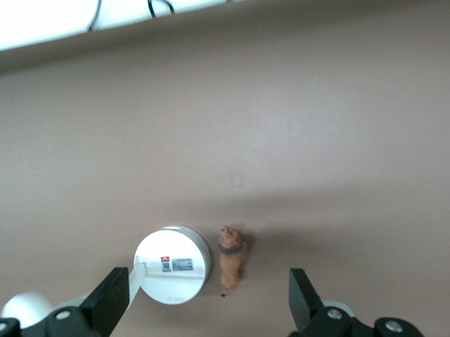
What's the actual width across the small brown plush (mm)? Tell me briefly.
The small brown plush measures 32 mm across.
